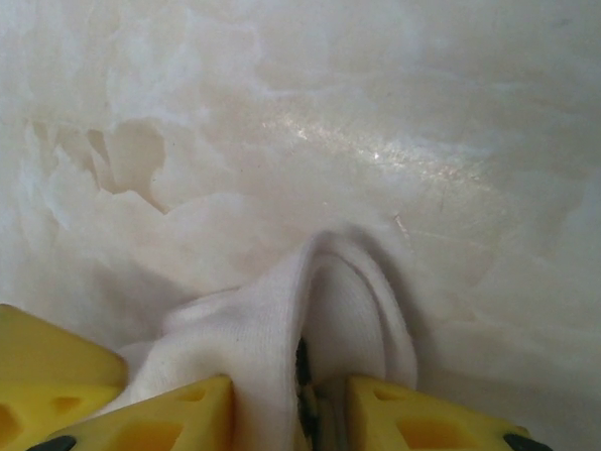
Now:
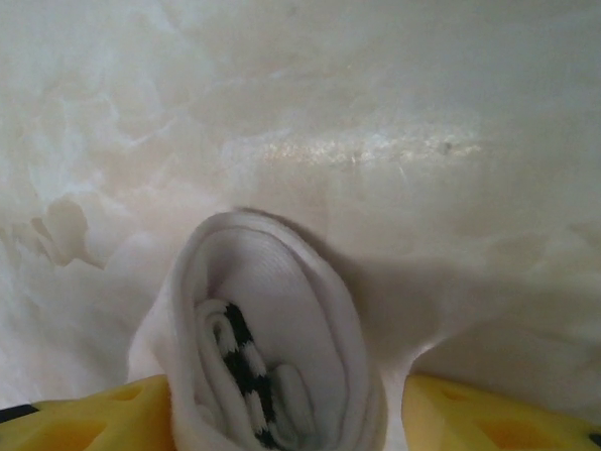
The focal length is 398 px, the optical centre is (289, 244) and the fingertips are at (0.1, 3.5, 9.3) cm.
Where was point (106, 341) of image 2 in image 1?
[136, 288]
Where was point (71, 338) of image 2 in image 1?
[90, 270]
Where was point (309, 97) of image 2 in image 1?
[533, 125]
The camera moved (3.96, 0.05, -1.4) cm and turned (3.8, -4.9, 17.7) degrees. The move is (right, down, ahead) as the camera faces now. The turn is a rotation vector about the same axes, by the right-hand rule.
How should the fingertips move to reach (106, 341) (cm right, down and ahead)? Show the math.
Same point in image 1: (136, 288)
Lens distortion: small
Without the rotation = (136, 288) rotated by (-3.8, 4.9, -17.7) degrees = (196, 352)
Shift in x = 196 - 106 = 90 px
Pixels from centre = 196 - 289 = -93 px
Depth = (focal length * move right - pixels from centre * move ahead) / shift = (398 * 3.96 - (-93) * (-1.4)) / 90 = (1576.08 - 130.2) / 90 = 1445.88 / 90 = 16.1 cm
Right of the camera = (x - centre x) * depth / focal length = (106 - 289) * 16.1 / 398 = -7.4 cm
Down from the camera = (y - centre y) * depth / focal length = (341 - 244) * 16.1 / 398 = 3.9 cm
From the fingertips = (right, down, depth) - fingertips = (-7.4, 3.9, 16.1) - (0.1, 3.5, 9.3) = (-7.5, 0.4, 6.8) cm
Between the fingers? no
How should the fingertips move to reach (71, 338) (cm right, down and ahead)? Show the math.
Same point in image 1: (90, 270)
Lens distortion: small
Without the rotation = (90, 270) rotated by (-3.8, 4.9, -17.7) degrees = (149, 348)
Shift in x = 149 - 71 = 78 px
Pixels from centre = 149 - 289 = -140 px
Depth = (focal length * move right - pixels from centre * move ahead) / shift = (398 * 3.96 - (-140) * (-1.4)) / 78 = (1576.08 - 196) / 78 = 1380.08 / 78 = 17.7 cm
Right of the camera = (x - centre x) * depth / focal length = (71 - 289) * 17.7 / 398 = -9.7 cm
Down from the camera = (y - centre y) * depth / focal length = (338 - 244) * 17.7 / 398 = 4.2 cm
From the fingertips = (right, down, depth) - fingertips = (-9.7, 4.2, 17.7) - (0.1, 3.5, 9.3) = (-9.8, 0.7, 8.4) cm
Between the fingers? no
